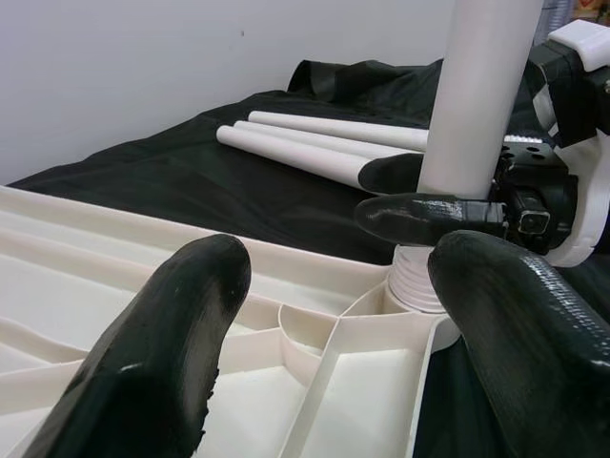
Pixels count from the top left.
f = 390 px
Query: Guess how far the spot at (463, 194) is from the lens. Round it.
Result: ~19 cm
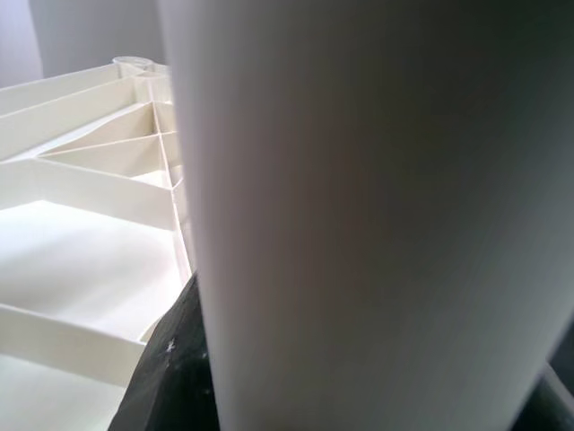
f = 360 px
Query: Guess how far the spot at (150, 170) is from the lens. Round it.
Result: ~33 cm
